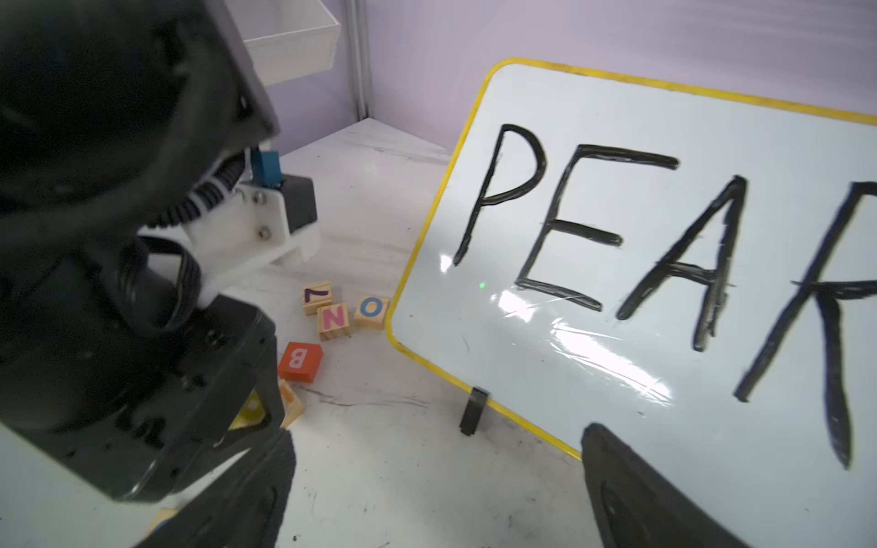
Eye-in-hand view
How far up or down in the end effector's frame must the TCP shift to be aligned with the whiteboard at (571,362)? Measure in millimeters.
Down: 80 millimeters
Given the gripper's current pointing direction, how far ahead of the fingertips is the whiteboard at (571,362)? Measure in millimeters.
Roughly 121 millimeters
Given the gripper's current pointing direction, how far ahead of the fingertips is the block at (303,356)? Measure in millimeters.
Roughly 154 millimeters
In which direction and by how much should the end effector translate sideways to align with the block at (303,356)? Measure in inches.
Left: 4.8 inches
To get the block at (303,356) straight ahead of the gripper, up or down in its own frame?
Down
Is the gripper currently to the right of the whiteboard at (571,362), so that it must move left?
No
